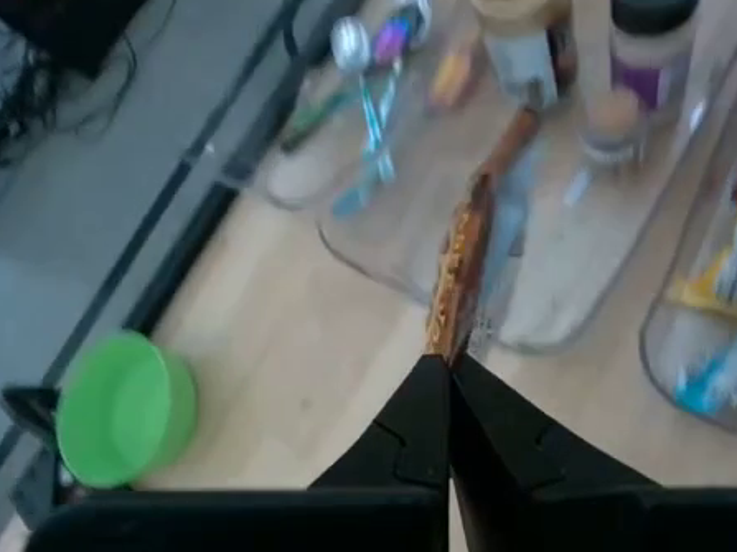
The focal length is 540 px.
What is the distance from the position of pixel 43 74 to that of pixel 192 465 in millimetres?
2353

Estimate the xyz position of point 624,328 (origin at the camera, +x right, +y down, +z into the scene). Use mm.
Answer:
(160, 33, 326)

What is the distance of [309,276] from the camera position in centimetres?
43.9

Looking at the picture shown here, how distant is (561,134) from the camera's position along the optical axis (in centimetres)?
37.3

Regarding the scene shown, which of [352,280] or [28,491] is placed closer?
[352,280]

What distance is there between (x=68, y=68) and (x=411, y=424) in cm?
260.5

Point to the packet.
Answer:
[460, 266]

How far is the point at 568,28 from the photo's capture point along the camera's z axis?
33.4 centimetres

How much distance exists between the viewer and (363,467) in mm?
62

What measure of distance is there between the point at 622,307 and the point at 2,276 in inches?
93.52

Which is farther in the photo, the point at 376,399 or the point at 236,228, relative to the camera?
the point at 236,228

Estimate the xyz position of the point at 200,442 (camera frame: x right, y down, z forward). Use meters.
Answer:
(-0.139, 0.138, 0.446)

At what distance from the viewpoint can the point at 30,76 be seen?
2.255m

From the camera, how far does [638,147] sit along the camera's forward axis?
346mm

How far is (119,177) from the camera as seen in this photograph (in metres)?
1.943

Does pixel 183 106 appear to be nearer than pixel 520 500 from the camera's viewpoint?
No

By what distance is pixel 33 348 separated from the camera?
1921 millimetres

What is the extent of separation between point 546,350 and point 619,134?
15.1cm
